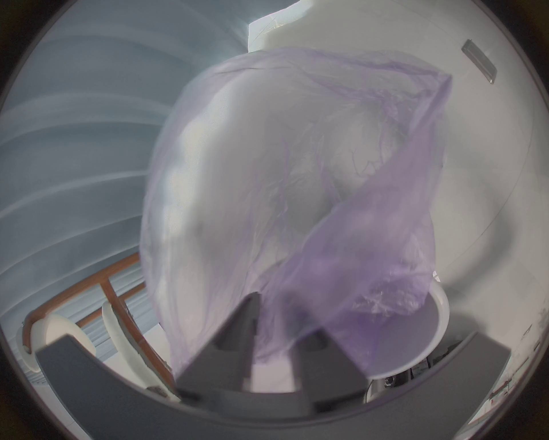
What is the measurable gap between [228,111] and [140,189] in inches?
15.72

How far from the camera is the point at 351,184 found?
11.44 inches

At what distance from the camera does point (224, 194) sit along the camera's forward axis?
18.00 inches

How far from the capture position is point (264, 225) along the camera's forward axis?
416 millimetres

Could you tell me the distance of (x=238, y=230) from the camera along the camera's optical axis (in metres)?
0.470

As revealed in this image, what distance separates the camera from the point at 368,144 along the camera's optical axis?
253mm

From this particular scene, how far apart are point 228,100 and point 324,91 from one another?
279 mm

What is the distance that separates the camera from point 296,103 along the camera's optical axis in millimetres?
291

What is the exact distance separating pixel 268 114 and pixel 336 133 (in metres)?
0.177

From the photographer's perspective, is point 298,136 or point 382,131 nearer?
point 382,131

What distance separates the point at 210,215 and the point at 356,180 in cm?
47.3

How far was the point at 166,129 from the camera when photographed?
1.186ft

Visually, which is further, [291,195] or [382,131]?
[291,195]

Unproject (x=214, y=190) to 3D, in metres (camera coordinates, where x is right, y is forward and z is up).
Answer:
(-0.200, 0.474, 0.098)

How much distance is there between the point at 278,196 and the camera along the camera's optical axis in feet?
1.232

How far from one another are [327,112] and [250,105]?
0.206 metres

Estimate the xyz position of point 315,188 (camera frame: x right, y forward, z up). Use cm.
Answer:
(9.5, 33.0, 7.2)

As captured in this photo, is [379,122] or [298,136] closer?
[379,122]

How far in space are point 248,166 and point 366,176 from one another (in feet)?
0.967

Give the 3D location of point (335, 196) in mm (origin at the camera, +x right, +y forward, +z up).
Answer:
(138, 314, 51)

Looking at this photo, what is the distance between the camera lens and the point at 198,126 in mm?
431
